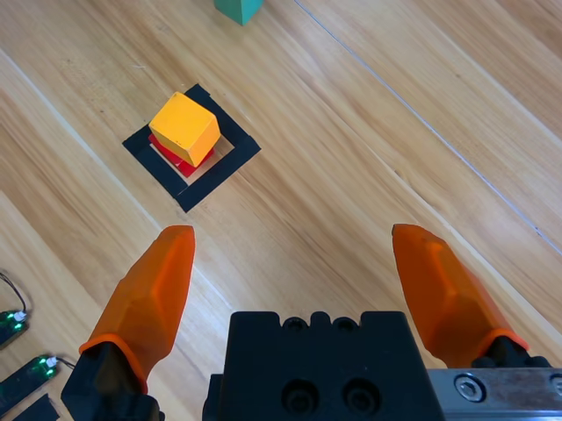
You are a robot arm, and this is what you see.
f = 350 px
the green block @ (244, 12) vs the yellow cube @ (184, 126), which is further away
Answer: The green block
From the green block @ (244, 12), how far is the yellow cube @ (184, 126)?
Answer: 0.185 m
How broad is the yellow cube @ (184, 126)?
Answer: 0.054 m
